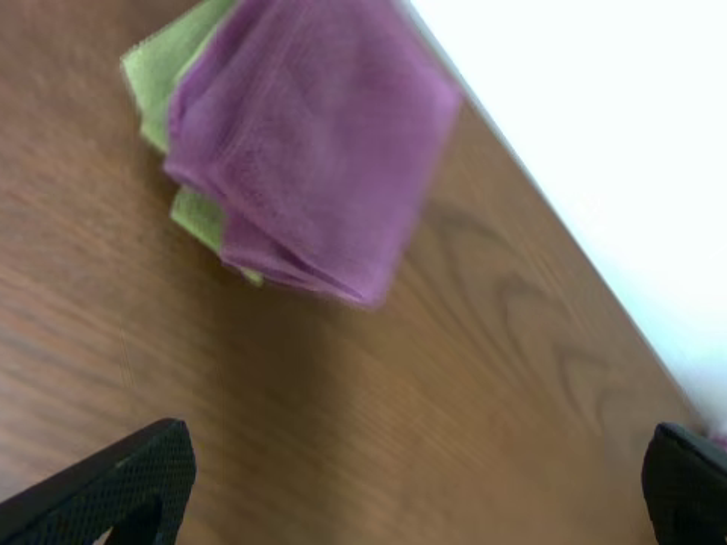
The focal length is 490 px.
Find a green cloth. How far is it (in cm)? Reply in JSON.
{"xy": [156, 62], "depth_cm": 22.5}
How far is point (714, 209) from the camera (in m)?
0.411
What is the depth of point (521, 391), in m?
0.437
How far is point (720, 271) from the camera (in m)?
0.467
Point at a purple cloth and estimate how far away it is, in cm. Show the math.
Location: (314, 111)
Edge pixels: (180, 83), (429, 177)
Size in the image = sqrt((429 - 180)^2 + (177 - 83)^2) = 266 px
Real size: about 13.4 cm
Distance from the camera = focal length * real size / size in the image = 490 * 13.4 / 266 = 24.7 cm
